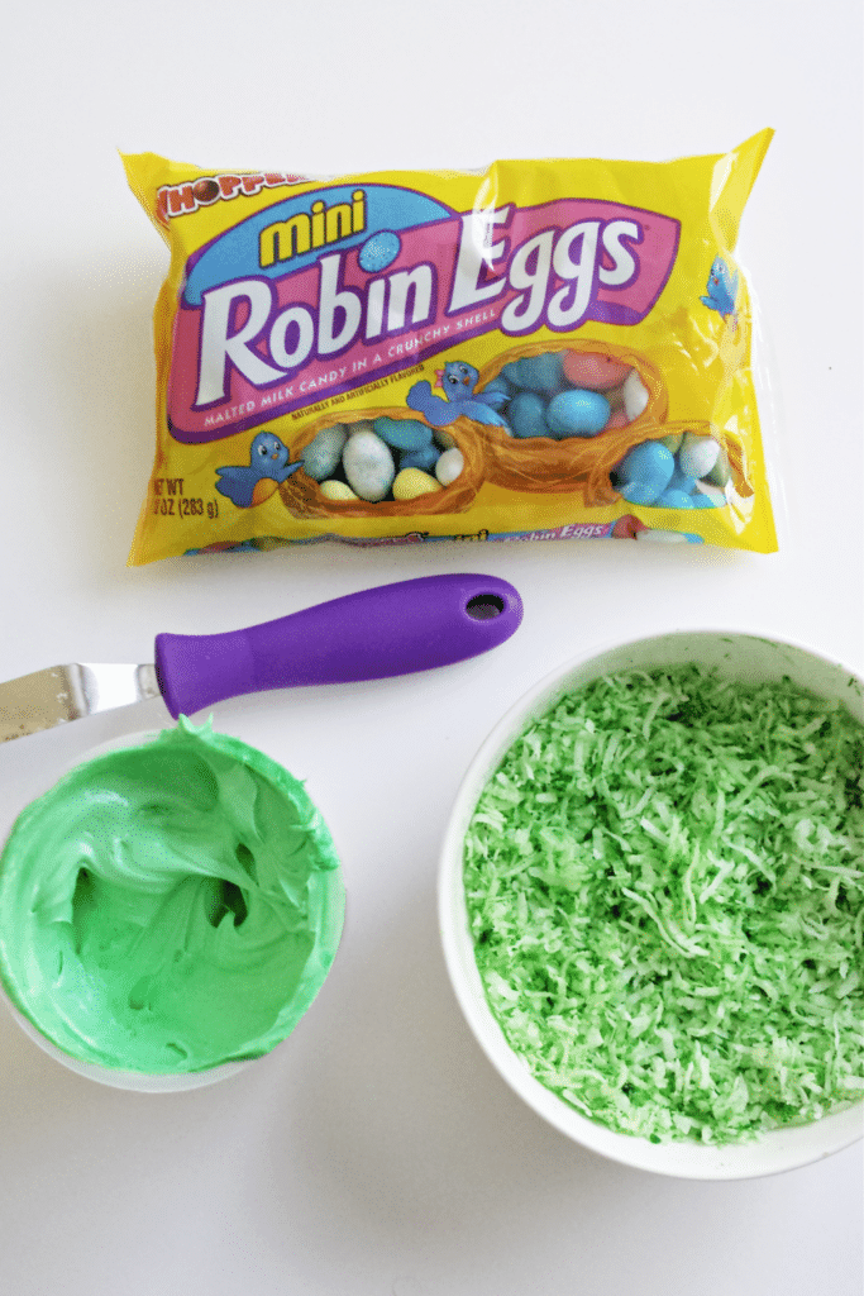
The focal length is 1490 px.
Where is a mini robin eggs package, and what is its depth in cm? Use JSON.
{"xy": [454, 358], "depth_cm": 47.3}
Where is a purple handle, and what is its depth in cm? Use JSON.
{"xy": [342, 641], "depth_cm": 47.9}
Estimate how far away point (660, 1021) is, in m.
0.45
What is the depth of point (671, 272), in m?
0.47
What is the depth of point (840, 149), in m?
0.52
